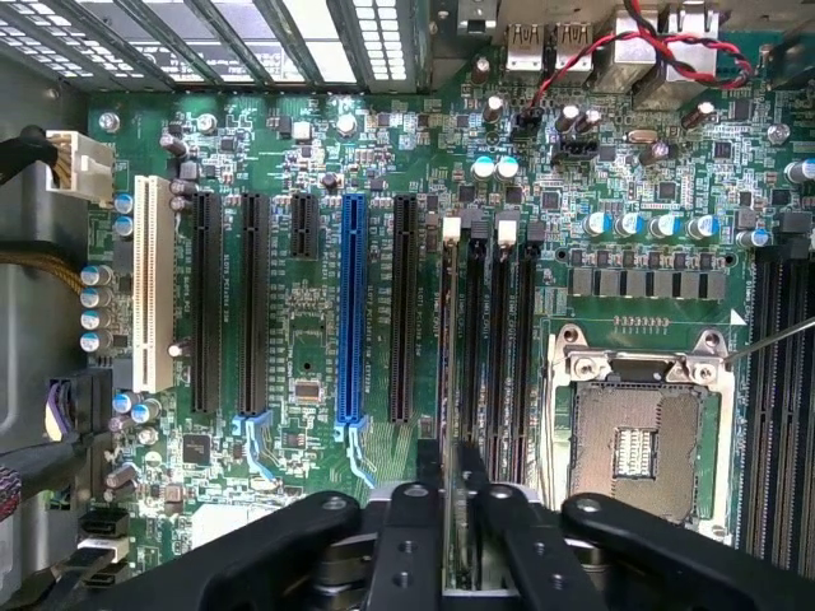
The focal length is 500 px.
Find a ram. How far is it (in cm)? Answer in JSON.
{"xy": [445, 383], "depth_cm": 20.3}
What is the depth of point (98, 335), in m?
0.20
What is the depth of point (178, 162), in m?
0.21
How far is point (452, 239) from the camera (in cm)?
18.9
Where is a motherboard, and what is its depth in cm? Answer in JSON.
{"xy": [304, 369], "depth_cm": 20.9}
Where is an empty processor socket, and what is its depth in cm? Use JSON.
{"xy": [633, 444], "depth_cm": 20.2}
